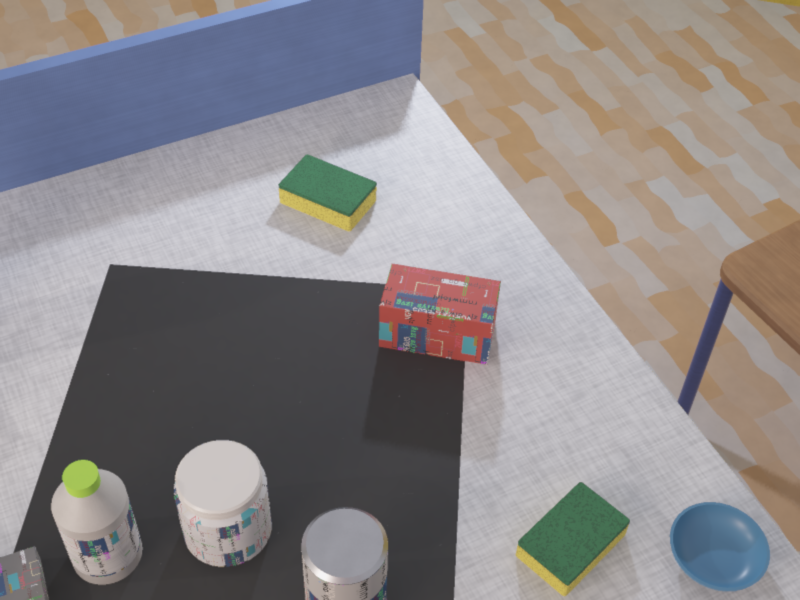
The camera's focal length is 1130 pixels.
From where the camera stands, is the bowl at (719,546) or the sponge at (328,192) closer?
The bowl sits closer.
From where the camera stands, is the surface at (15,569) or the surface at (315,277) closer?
The surface at (15,569) sits closer.
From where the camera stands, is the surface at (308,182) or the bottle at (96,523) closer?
The bottle at (96,523) sits closer.
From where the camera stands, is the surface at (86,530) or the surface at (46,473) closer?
The surface at (86,530) sits closer.
